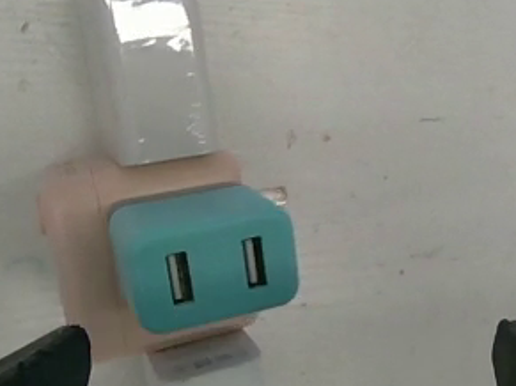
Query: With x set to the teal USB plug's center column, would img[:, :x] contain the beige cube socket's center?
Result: yes
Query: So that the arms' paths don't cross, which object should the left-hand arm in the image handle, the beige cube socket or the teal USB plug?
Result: the beige cube socket
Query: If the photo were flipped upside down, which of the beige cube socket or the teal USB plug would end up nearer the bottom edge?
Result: the beige cube socket
